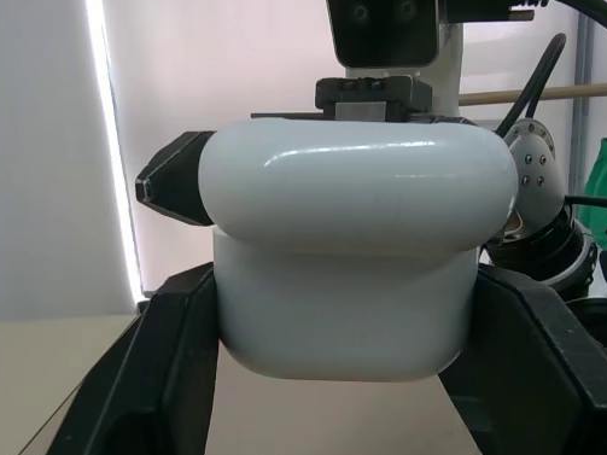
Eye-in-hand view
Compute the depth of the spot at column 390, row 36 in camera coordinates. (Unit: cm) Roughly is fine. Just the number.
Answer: 15
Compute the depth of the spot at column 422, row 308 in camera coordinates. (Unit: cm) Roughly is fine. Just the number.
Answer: 9
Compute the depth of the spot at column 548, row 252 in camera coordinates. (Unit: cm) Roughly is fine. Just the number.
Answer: 29
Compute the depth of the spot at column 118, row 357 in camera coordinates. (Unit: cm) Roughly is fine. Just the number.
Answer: 7
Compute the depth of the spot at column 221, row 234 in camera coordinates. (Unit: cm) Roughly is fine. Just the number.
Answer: 9
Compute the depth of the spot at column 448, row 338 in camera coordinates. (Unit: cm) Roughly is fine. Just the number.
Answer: 9
